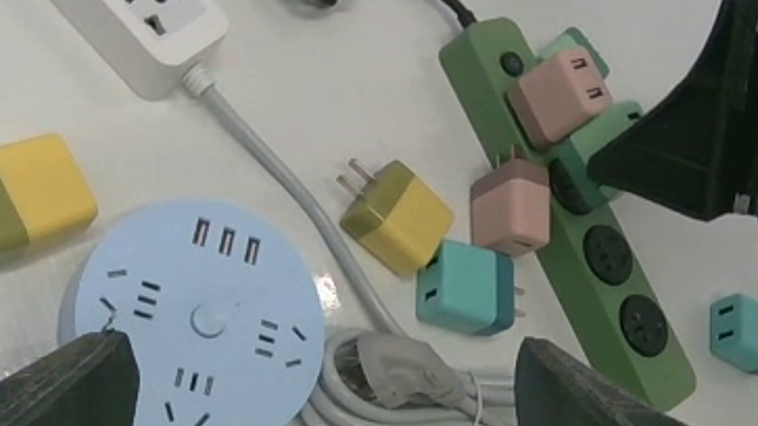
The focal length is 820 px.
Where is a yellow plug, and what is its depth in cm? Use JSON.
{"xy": [397, 220], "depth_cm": 40.3}
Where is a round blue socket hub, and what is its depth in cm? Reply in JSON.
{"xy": [207, 291], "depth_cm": 33.9}
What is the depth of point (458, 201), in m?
0.463
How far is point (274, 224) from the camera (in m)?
0.398
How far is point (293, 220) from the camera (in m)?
0.404
